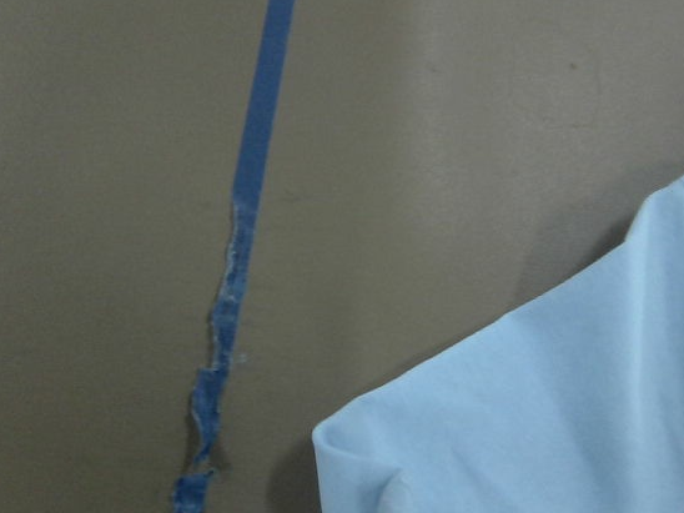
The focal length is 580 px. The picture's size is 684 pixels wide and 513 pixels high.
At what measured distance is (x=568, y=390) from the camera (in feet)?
0.632

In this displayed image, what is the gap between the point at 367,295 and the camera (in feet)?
0.650

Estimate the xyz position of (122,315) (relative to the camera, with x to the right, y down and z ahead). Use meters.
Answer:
(-0.069, 0.019, 0.185)

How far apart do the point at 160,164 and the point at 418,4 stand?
0.123 m

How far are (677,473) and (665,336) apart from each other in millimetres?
46

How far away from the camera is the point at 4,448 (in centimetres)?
16.9

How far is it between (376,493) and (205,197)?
11.1 cm

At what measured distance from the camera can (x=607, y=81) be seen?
0.789 ft

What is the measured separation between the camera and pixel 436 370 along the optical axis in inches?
7.49

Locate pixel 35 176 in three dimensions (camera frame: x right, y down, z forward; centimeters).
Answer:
(-10.2, -2.7, 19.6)

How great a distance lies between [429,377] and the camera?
189 millimetres

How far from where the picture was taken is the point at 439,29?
9.34 inches

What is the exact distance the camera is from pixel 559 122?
231mm

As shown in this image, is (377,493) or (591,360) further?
(591,360)

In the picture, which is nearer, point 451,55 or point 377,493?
point 377,493

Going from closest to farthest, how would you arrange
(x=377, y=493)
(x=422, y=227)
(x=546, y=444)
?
(x=377, y=493)
(x=546, y=444)
(x=422, y=227)

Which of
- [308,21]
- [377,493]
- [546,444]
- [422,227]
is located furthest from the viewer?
[308,21]

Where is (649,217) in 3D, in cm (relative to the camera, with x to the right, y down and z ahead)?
(11.1, -1.4, 20.7)

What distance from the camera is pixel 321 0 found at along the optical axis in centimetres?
23.4

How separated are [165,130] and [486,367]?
138 millimetres

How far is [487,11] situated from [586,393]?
0.158 metres

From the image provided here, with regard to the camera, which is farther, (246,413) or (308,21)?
(308,21)

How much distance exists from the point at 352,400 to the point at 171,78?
0.433 ft
